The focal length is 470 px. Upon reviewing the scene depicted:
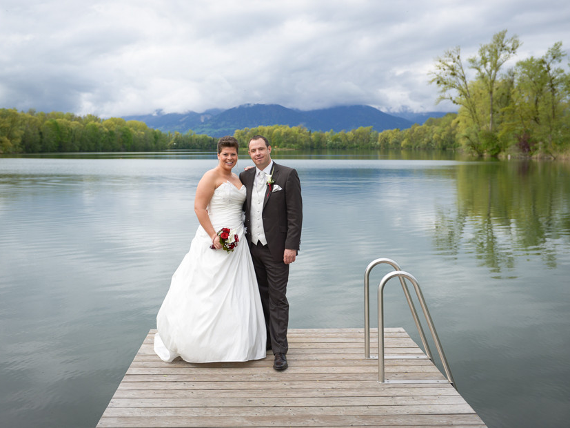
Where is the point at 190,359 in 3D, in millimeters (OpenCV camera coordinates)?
(-907, 1392, 4522)

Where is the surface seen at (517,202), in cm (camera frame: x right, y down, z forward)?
(1006, -49, 2081)

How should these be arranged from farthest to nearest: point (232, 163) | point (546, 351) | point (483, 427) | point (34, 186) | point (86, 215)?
point (34, 186)
point (86, 215)
point (546, 351)
point (232, 163)
point (483, 427)

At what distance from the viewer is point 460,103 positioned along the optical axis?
2431 inches

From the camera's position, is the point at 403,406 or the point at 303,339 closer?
the point at 403,406

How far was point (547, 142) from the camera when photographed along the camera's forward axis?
170 ft

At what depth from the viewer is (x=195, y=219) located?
17.1 m

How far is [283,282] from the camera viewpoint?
465cm

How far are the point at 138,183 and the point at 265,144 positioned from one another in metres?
28.4

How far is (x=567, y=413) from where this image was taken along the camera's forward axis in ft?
16.2

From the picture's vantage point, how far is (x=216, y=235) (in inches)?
179

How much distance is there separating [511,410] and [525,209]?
15.8 meters

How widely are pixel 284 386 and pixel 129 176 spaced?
36642 mm

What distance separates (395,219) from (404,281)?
508 inches

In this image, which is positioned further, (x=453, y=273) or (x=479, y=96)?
(x=479, y=96)

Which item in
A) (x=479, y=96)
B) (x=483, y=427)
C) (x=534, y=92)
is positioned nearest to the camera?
(x=483, y=427)

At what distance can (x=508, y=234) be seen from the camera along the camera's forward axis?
14.4 metres

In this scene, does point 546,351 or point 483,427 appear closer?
point 483,427

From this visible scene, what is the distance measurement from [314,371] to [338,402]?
0.61m

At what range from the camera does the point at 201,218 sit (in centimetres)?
457

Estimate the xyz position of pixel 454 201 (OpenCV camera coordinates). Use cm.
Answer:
(772, -58, 2186)

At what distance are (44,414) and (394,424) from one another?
348 centimetres

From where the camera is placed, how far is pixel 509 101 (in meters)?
58.7
